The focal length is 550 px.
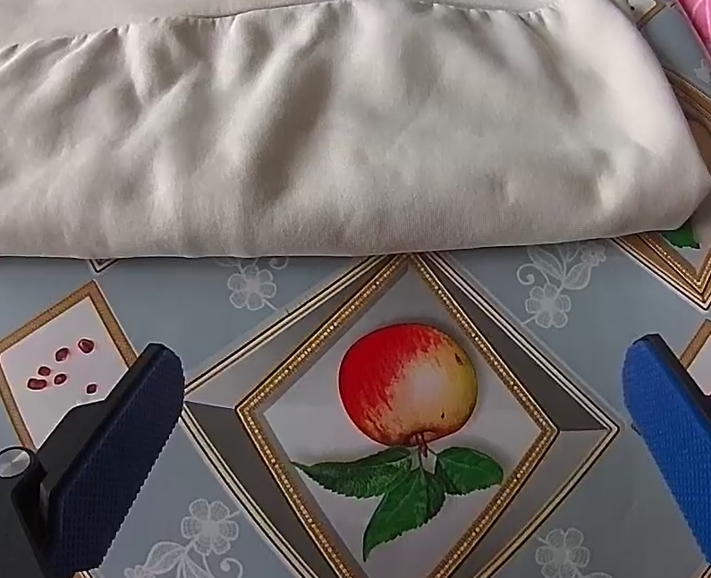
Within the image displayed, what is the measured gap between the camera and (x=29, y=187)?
9.20 inches

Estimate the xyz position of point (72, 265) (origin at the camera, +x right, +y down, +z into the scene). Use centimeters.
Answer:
(-14.0, -0.7, 24.9)

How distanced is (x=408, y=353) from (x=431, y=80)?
0.140m

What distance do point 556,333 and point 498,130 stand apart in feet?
0.334

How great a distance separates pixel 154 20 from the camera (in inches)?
11.36

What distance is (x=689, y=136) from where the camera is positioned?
0.234 metres

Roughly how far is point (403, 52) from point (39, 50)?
0.763 feet

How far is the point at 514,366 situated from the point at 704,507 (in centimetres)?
16.1

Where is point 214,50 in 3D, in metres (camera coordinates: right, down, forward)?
(-0.083, -0.132, 0.286)

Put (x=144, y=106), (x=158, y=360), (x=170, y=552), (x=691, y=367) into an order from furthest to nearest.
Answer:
(x=144, y=106) > (x=691, y=367) > (x=170, y=552) > (x=158, y=360)

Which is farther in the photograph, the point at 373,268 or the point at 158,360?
the point at 373,268

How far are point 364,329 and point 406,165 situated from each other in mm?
73

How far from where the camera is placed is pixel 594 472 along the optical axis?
0.205 m

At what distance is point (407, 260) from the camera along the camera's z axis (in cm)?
25.4

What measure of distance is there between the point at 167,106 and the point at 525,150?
18.2cm

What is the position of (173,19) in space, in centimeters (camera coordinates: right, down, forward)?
(-11.3, -15.7, 29.0)

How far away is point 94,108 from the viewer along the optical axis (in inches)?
10.41

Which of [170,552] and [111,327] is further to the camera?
[111,327]

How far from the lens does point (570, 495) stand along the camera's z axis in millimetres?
201

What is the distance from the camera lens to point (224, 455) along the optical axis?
0.209 m

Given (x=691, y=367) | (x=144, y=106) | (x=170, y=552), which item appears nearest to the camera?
(x=170, y=552)

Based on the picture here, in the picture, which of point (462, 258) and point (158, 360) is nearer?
point (158, 360)

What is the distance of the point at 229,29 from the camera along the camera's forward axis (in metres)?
0.290
